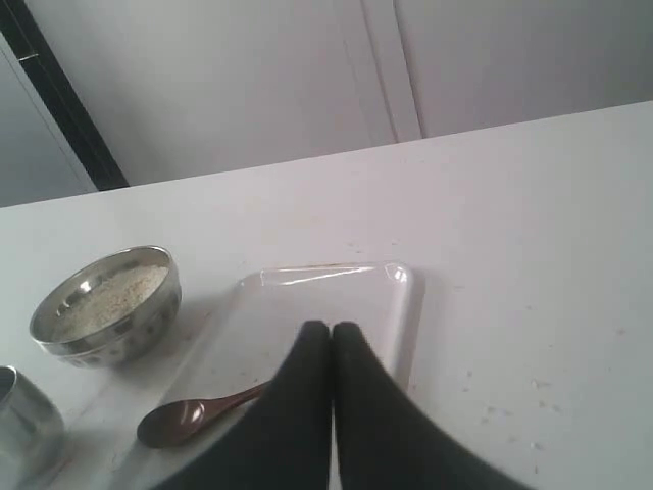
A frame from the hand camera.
I need the actual distance from pixel (375, 107) to the tray at (327, 292), not the on-screen one. Tell me briefly.
Answer: Close to 67.3 centimetres.
Find the distance between the tray at (327, 292) and the camera. Tell me briefly.
Answer: Close to 46.9 centimetres.
Is pixel (38, 371) or pixel (375, 107) the nearer one? Tell me briefly.
Answer: Pixel (38, 371), it seems.
